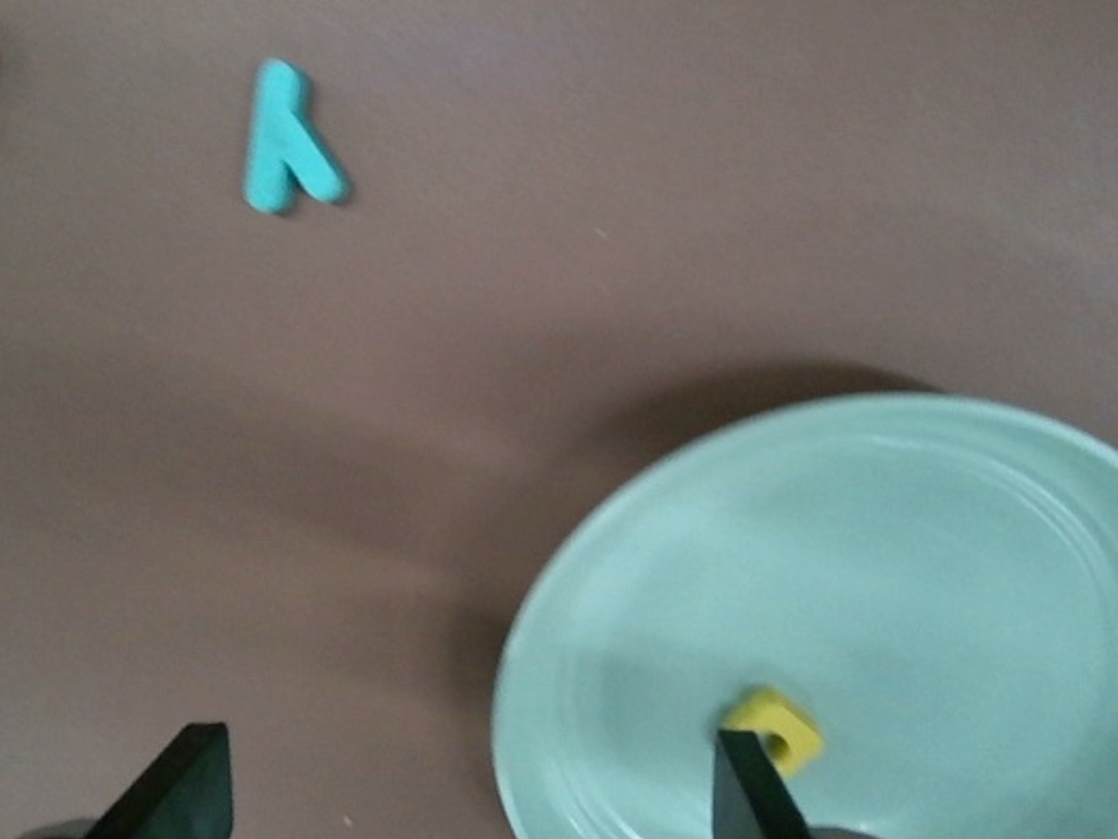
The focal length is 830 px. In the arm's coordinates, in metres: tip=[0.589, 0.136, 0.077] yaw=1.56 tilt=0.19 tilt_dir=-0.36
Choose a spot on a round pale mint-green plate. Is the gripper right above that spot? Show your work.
Round pale mint-green plate: pixel (976, 593)
Where the gripper would land: (511, 572)
Offset right in the picture ≈ 0.131 m
Offset up in the picture ≈ -0.003 m
Picture right, in the arm's axes = (cos(yaw), sin(yaw)) = (cos(1.56), sin(1.56)) = (0.011, 1.000)
Picture up, in the arm's axes = (-sin(yaw), cos(yaw)) = (-1.000, 0.011)
Move = offset right × picture right + offset up × picture up = 0.131 × (0.011, 1.000) + (-0.003) × (-1.000, 0.011) = (0.004, 0.131) m
Goal = tip + move = (0.589, 0.136) + (0.004, 0.131) = (0.593, 0.267) m
Distance to move = √(0.004² + 0.131²) = 0.131 m
Lined up (within 0.02 m)? 0.131 ≥ 0.02, so no
